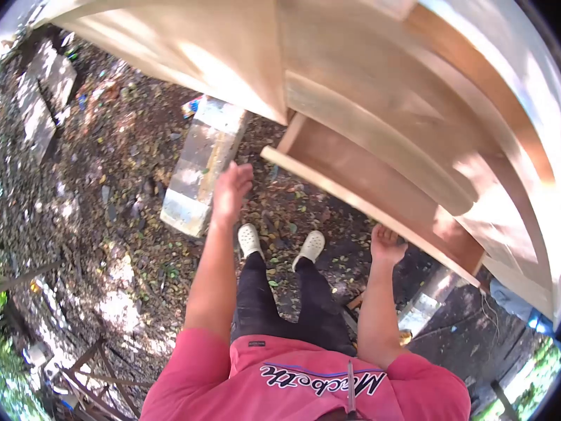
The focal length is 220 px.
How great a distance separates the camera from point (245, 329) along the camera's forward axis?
1.839 ft

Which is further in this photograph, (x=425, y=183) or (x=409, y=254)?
(x=409, y=254)

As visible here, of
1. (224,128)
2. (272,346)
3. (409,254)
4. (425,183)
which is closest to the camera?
(425,183)

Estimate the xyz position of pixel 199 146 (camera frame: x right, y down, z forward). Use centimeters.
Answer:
(-31.7, -25.1, 77.8)

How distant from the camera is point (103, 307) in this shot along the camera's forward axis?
50.60 inches

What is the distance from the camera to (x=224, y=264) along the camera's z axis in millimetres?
421

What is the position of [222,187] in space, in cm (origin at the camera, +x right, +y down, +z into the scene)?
(-12.6, -5.1, 45.8)

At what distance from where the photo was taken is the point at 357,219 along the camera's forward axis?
1221 mm

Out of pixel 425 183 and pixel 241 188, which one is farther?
pixel 241 188

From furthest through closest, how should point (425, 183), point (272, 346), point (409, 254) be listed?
point (409, 254)
point (272, 346)
point (425, 183)

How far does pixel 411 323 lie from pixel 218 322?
3.404ft

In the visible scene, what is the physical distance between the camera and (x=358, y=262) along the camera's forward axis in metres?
1.26

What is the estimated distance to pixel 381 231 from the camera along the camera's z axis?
603mm

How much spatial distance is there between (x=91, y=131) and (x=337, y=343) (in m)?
1.94

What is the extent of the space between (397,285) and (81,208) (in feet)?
7.97

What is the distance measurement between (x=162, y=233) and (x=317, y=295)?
3.350 feet

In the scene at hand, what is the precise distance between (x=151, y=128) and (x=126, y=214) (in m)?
0.60

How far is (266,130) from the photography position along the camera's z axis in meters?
1.09

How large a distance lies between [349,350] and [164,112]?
4.875 feet

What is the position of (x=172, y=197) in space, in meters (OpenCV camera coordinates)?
(-0.447, -0.056, 0.814)

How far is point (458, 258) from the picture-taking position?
1.827 feet

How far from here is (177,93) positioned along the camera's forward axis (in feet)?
3.53
